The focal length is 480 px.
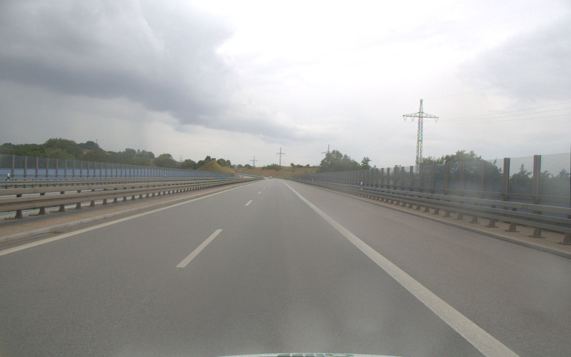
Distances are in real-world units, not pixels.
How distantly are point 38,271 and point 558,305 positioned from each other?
7.54 meters

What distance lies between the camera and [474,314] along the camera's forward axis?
18.0ft

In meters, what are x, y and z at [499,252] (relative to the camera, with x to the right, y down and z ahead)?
(4.47, 1.56, 10.25)

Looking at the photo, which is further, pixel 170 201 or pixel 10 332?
pixel 170 201

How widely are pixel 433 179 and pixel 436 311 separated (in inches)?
788

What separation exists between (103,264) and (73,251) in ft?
5.68

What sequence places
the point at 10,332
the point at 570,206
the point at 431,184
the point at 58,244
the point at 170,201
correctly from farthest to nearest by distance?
the point at 170,201 > the point at 431,184 > the point at 570,206 > the point at 58,244 > the point at 10,332

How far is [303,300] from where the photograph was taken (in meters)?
5.99

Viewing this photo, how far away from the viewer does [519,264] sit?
28.8ft

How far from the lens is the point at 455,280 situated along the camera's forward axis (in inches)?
288

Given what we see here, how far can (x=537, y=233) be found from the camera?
12.6 meters

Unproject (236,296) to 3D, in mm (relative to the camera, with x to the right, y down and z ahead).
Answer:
(-692, 1475, 6159)

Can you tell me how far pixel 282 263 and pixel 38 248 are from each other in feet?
17.3

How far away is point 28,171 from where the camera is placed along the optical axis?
139 feet

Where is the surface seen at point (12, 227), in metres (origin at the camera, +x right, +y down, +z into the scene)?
(-7.02, 1.25, 12.12)

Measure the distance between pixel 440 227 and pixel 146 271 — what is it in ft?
34.6

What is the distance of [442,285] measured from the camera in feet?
22.6

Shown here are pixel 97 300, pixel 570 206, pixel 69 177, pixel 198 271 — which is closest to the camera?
pixel 97 300

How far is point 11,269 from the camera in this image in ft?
25.0

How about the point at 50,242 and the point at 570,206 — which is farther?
the point at 570,206

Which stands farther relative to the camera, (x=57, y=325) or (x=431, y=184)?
(x=431, y=184)

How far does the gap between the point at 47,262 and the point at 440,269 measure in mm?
6821

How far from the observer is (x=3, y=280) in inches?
273
